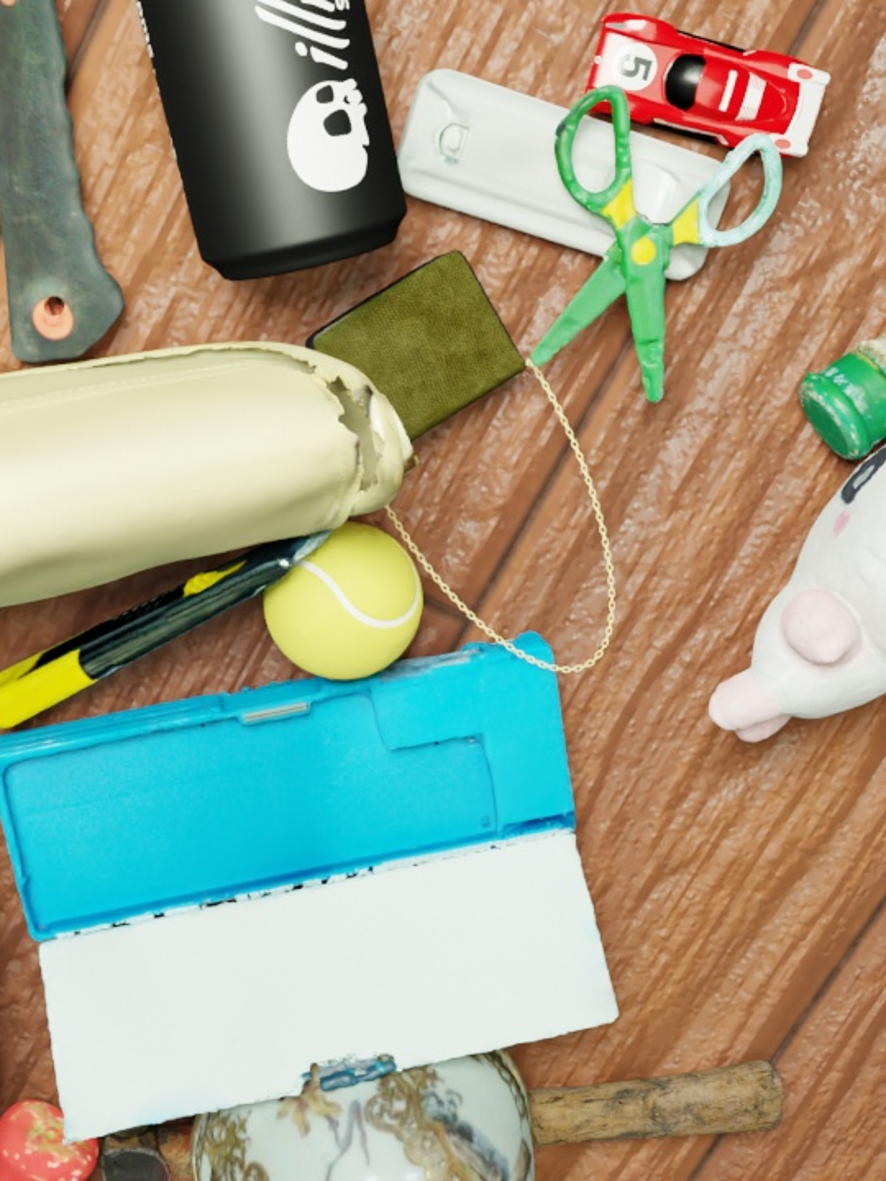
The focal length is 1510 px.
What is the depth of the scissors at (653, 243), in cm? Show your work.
Edges: (622, 91), (534, 365)
True span parallel to the image plane ≈ 11.4 cm
Span in pixels = √((622 − 534)² + (365 − 91)²) = 288 px
Depth = focal length × true span / span in pixels = 1510 × 11.4 / 288 = 59.8 cm
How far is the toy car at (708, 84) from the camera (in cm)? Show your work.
Edges: (594, 56), (817, 117)
True span parallel to the image plane ≈ 9.1 cm
Span in pixels = √((817 − 594)² + (117 − 56)²) = 231 px
Depth = focal length × true span / span in pixels = 1510 × 9.1 / 231 = 59.5 cm
